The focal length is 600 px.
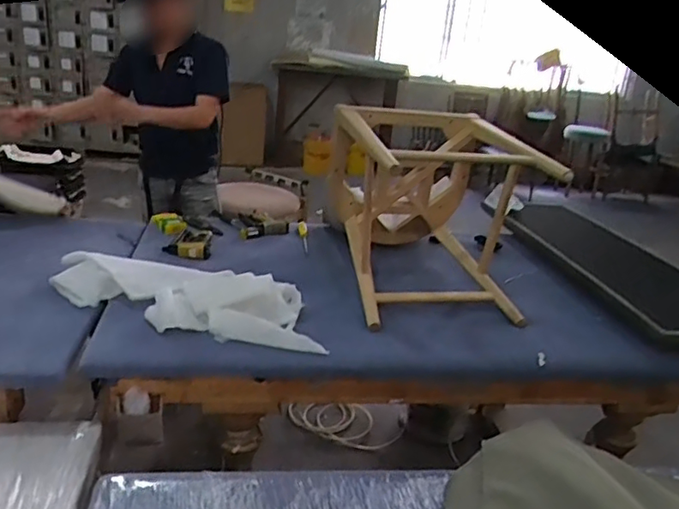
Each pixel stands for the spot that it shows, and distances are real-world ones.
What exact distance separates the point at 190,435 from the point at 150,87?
131.7cm

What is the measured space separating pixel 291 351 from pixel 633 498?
2.479 ft

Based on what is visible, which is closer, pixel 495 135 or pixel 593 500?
pixel 593 500

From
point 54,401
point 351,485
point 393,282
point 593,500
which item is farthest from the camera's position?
point 54,401

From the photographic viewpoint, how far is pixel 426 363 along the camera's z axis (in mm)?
1343

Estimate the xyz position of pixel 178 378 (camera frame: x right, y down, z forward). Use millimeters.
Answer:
(-361, 278, 1337)

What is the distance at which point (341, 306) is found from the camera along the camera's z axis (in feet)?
5.32

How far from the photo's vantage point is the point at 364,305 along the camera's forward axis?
1.61m

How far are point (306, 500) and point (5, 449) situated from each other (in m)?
0.61

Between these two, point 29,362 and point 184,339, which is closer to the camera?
point 29,362

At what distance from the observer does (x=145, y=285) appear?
1499mm

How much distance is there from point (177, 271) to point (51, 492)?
0.61m

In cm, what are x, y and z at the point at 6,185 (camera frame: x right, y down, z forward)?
(-106.7, -22.1, 190.9)

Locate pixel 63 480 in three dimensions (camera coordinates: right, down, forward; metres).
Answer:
(-0.519, 0.424, 1.118)

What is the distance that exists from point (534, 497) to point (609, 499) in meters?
0.14

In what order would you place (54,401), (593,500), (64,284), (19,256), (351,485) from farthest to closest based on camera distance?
(54,401) > (19,256) > (64,284) > (351,485) > (593,500)

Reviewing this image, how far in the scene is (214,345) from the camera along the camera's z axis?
4.488 ft

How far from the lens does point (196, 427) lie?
2256 millimetres

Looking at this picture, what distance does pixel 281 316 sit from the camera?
149.6 centimetres

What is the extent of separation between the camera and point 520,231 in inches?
85.82

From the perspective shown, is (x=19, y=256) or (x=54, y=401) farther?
(x=54, y=401)

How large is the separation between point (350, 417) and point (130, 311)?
3.953 ft

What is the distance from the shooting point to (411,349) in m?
1.41
